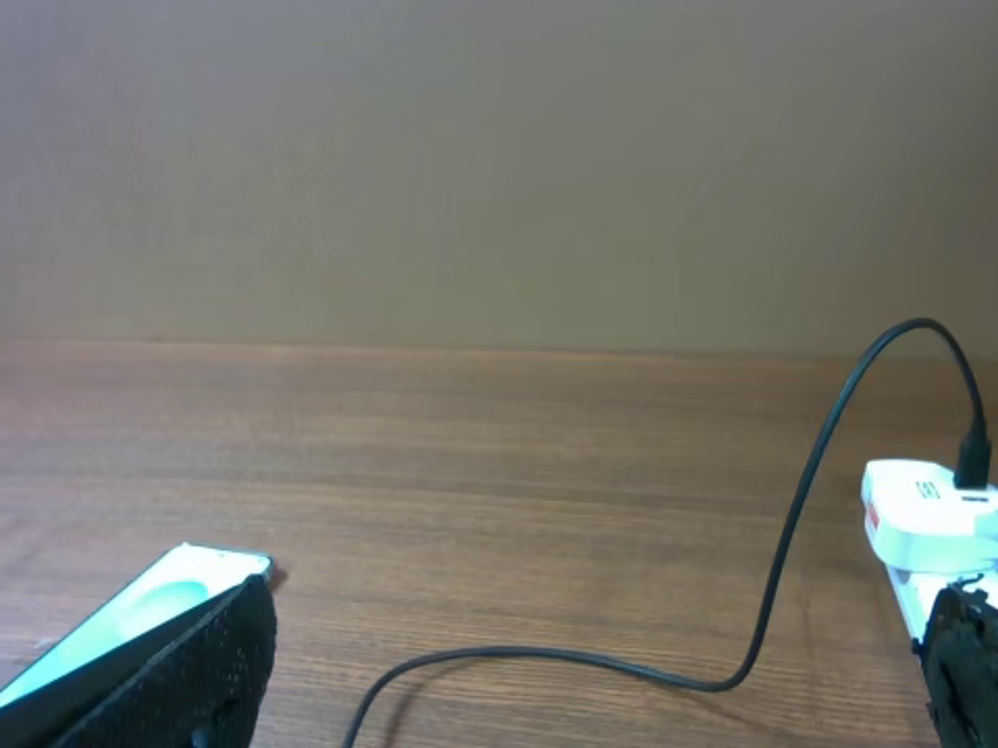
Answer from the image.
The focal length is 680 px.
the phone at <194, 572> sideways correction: 224 mm to the left
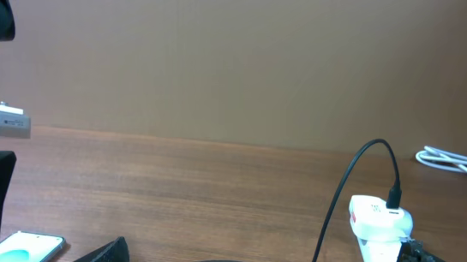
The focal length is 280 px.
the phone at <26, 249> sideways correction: 270 mm to the left
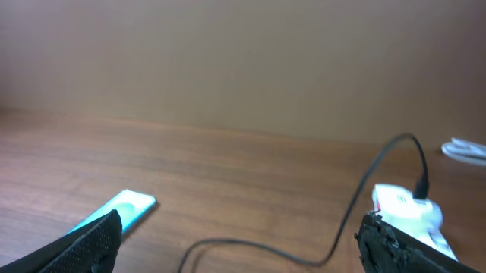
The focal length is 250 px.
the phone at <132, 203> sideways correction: 169 mm to the left
